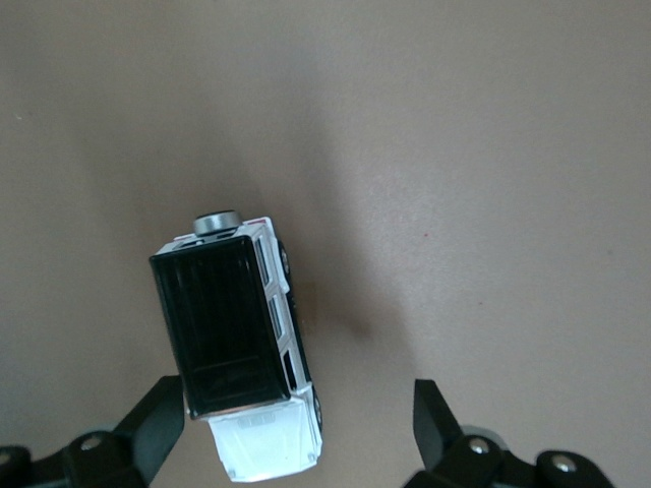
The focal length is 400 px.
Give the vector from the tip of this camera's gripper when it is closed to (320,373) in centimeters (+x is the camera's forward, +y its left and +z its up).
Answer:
(4.8, -0.7, -0.9)

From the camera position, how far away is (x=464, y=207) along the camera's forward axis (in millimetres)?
206

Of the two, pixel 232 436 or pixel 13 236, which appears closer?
pixel 232 436

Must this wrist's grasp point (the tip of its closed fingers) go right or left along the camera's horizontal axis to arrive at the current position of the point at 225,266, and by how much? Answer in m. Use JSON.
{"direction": "left", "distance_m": 0.028}

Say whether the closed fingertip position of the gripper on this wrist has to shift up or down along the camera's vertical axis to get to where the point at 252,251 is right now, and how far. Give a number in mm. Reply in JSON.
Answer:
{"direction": "up", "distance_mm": 57}

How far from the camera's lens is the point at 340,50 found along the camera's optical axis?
0.200 m

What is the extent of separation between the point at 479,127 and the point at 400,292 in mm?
95

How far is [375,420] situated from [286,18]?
0.216m

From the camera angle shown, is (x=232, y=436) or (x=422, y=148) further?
(x=422, y=148)

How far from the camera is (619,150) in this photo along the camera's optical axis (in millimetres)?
203

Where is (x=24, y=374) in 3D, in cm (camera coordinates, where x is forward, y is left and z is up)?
(21.2, 16.5, -7.0)

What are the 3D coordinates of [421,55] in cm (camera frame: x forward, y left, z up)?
(20.0, -4.8, 9.7)

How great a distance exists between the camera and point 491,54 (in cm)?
20.0

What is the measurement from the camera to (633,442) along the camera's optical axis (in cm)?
21.5

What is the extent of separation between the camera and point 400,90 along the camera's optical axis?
0.201m

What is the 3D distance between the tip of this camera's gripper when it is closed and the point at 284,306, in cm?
3.6

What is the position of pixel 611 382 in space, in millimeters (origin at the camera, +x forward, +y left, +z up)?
(212, -155, -75)

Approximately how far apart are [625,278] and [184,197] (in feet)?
0.779

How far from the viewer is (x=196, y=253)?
0.150m

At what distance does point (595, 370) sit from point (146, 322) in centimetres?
24.4

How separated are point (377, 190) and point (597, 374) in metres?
0.156

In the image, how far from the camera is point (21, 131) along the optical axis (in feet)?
0.663

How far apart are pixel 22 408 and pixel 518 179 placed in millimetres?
293

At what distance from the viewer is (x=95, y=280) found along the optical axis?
20.8 centimetres
